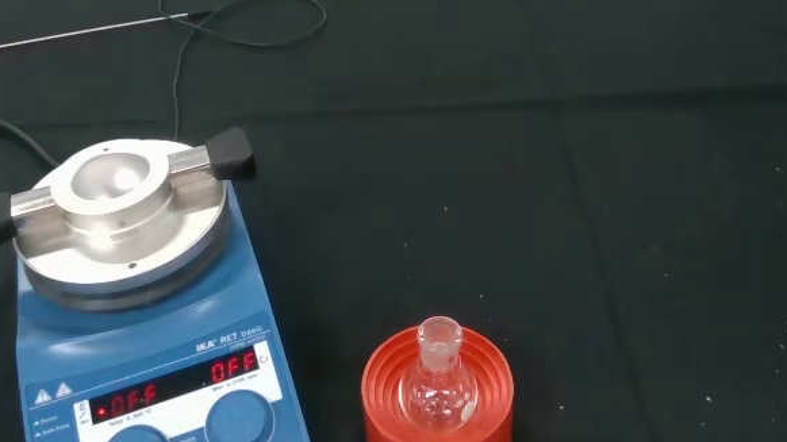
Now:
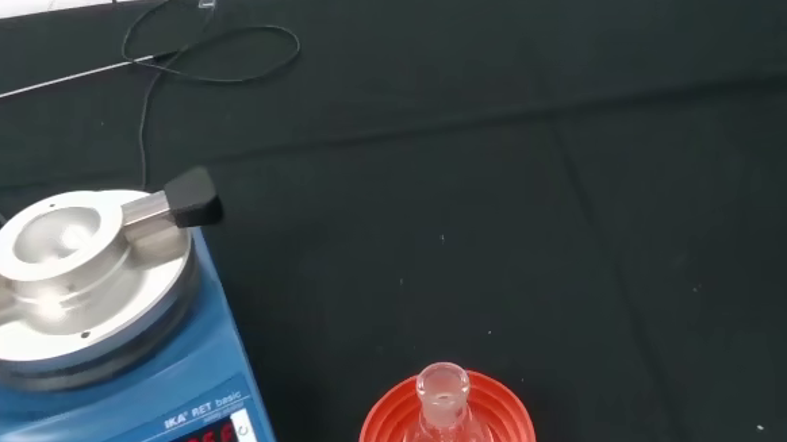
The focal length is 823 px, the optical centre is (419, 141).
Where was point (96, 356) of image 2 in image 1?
[140, 284]
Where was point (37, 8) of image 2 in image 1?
out of view
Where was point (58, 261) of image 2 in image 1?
[112, 200]
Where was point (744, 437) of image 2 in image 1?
[695, 404]
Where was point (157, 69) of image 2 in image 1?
[191, 27]
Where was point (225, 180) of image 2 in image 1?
[256, 140]
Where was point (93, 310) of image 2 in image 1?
[140, 244]
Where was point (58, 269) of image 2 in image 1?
[112, 207]
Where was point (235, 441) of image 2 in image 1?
[256, 367]
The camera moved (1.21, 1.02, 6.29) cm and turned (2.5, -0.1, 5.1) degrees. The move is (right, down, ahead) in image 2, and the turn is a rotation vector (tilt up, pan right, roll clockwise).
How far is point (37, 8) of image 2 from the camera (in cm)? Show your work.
In image 1: out of view, so can't triangulate
Depth ≈ 254.6 cm
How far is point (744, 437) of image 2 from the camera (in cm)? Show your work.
In image 1: (695, 404)
Lens distortion: small
Without the rotation = (695, 404) rotated by (-2.5, 0.1, -5.1) degrees = (725, 418)
Shift in x = 725 - 744 = -19 px
Pixels from centre = 725 - 419 = 306 px
Depth = (focal length * move right - pixels from centre * move ahead) / shift = (823 * 1.21 - 306 * 6.29) / (-19) = (995.83 - 1924.74) / (-19) = -928.91 / (-19) = 48.9 cm
